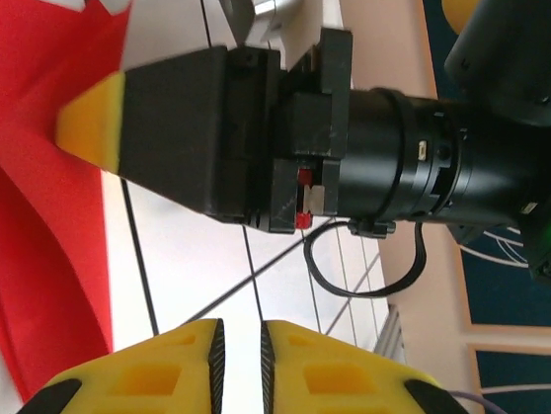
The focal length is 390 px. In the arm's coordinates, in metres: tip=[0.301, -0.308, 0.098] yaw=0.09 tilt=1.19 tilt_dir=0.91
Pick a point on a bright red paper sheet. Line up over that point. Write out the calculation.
Bright red paper sheet: pixel (25, 53)
Spot straight below the gripper: (29, 326)
Offset right in the picture ≈ -0.019 m
Offset up in the picture ≈ 0.100 m
Picture right, in the arm's axes = (cos(yaw), sin(yaw)) = (cos(0.09), sin(0.09)) = (0.996, 0.090)
Picture up, in the arm's axes = (-sin(yaw), cos(yaw)) = (-0.090, 0.996)
Move = offset right × picture right + offset up × picture up = -0.019 × (0.996, 0.090) + 0.100 × (-0.090, 0.996) = (-0.028, 0.098) m
Goal = tip + move = (0.301, -0.308) + (-0.028, 0.098) = (0.273, -0.210) m
Length of the move = √((-0.028)² + 0.098²) = 0.102 m
Lined up already (within 0.02 m)? 0.102 ≥ 0.02, so no
